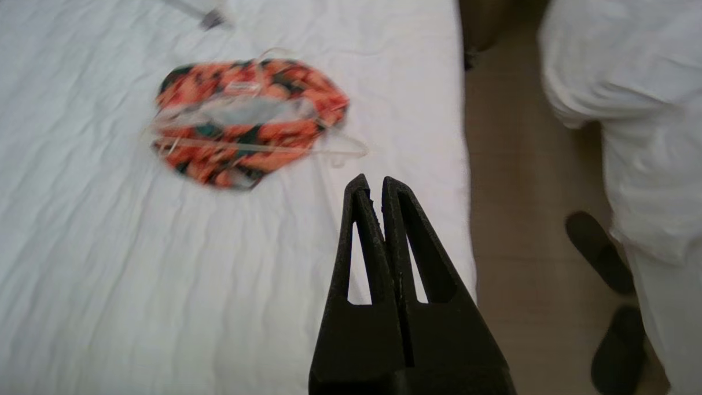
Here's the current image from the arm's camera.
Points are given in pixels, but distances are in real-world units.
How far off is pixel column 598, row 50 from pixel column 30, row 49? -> 138.5 cm.
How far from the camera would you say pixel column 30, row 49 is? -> 87.8 cm.
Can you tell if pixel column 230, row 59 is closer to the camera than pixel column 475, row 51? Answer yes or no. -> Yes.
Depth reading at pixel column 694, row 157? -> 64.2 cm.
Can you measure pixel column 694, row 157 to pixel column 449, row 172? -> 41.8 cm.
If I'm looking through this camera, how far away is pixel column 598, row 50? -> 94.3 cm.
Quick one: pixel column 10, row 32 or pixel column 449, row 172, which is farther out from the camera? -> Pixel column 10, row 32.
